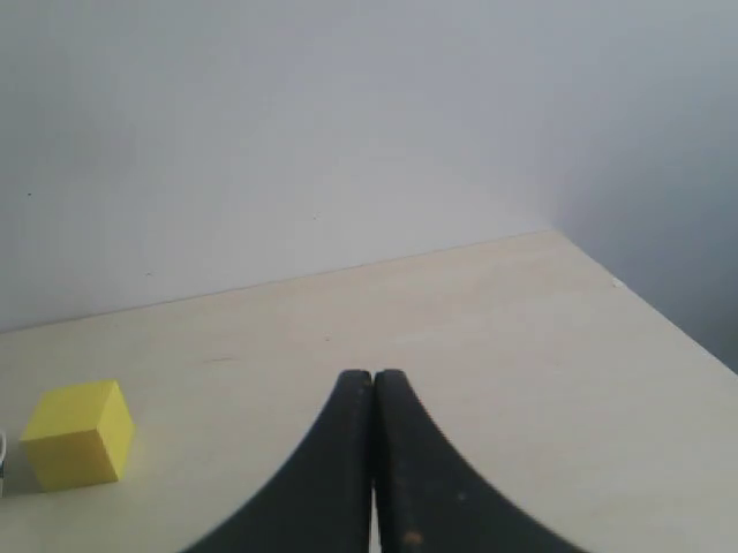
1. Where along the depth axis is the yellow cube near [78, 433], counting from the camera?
17.4 inches.
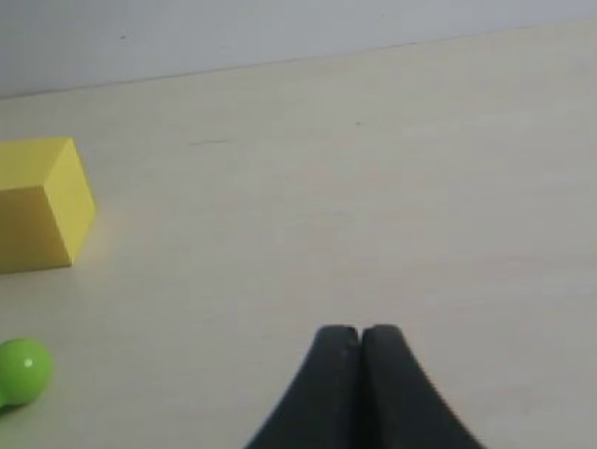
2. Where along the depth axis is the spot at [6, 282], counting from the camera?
17.3 inches.
